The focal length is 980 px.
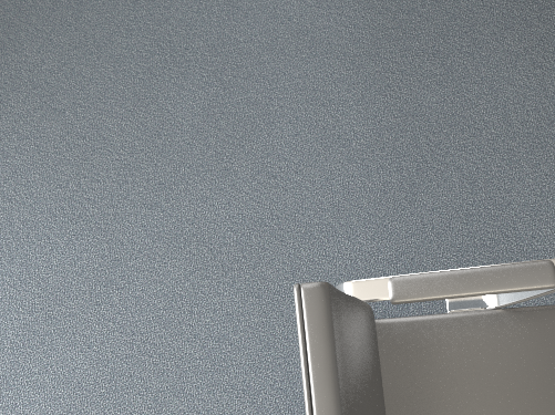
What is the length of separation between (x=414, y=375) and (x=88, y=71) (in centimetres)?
119

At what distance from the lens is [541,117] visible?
8.49ft

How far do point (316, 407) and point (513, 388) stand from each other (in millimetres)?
655

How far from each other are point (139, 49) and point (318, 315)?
1.38 meters

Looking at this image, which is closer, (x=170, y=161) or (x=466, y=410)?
(x=466, y=410)

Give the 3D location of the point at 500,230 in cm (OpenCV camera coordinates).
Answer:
(55, 6, 251)

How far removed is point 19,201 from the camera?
2.45 meters

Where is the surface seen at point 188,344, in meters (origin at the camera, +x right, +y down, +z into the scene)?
(-0.22, 0.33, 2.40)

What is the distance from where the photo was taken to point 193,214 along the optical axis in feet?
8.11

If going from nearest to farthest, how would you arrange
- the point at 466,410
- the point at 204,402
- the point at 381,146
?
1. the point at 466,410
2. the point at 204,402
3. the point at 381,146

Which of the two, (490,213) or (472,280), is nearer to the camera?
(472,280)

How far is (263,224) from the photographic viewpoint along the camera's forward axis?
8.13 feet

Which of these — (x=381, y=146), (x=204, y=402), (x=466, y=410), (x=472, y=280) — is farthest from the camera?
(x=381, y=146)

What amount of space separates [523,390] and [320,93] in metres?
0.99

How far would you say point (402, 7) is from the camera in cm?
264

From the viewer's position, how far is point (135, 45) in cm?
257

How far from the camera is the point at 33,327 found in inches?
93.8

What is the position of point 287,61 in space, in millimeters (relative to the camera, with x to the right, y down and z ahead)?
(26, -385, 2582)

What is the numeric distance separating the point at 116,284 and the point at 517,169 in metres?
1.05

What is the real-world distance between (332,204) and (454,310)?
0.63 meters

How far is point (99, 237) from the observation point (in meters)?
2.44

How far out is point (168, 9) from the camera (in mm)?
2594

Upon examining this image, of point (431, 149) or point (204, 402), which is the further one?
point (431, 149)
